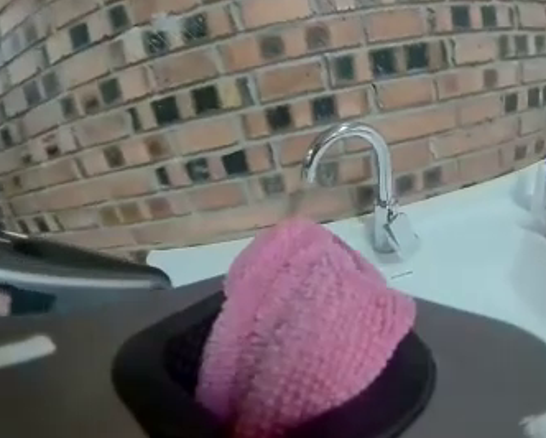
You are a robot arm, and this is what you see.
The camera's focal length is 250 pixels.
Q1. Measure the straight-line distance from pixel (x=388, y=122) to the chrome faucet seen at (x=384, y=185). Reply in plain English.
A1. Between pixel (x=388, y=122) and the chrome faucet seen at (x=384, y=185), the distance is 4.7 inches.

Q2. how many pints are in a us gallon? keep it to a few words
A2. eight pints

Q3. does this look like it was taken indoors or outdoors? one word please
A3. indoors

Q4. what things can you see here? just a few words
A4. pink cloth, faucet, white counter, brick-patterned wall

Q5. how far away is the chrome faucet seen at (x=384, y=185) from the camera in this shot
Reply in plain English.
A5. Relative to the camera, the chrome faucet seen at (x=384, y=185) sits at a depth of 15.3 inches.

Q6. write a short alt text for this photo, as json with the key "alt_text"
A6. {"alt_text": "a bunched pink cloth in front of a chrome faucet and a brick-patterned wall"}

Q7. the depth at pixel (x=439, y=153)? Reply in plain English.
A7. By my estimate, pixel (x=439, y=153) is 16.8 inches from the camera.

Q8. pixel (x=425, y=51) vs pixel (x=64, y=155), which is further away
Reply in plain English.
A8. As for pixel (x=425, y=51) and pixel (x=64, y=155), the farther away is pixel (x=64, y=155).

